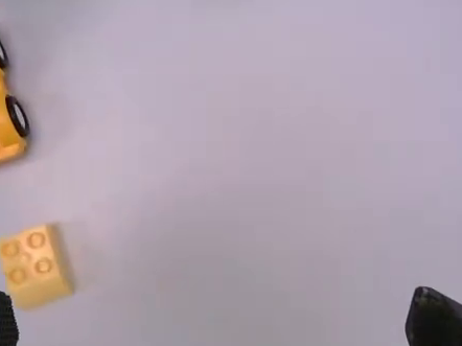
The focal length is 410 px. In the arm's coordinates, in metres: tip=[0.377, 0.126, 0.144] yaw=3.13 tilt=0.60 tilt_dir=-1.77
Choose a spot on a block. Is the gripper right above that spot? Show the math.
Block: at (35, 267)
Where the gripper would land: (177, 252)
Error right in the image ≈ -0.085 m
Error up in the image ≈ -0.005 m
Image right, in the arm's axes = (cos(yaw), sin(yaw)) = (cos(3.13), sin(3.13)) = (-1.000, 0.012)
Image up, in the arm's axes = (-sin(yaw), cos(yaw)) = (-0.012, -1.000)
Move = error right * image right + error up * image up = -0.085 * (-1.000, 0.012) + (-0.005) * (-0.012, -1.000) = (0.085, 0.004) m
Target = tip + move = (0.377, 0.126) + (0.085, 0.004) = (0.462, 0.130) m
Distance to move = sqrt(0.085^2 + 0.004^2) = 0.085 m
Lined up (within 0.02 m)? 0.085 >= 0.02, so no
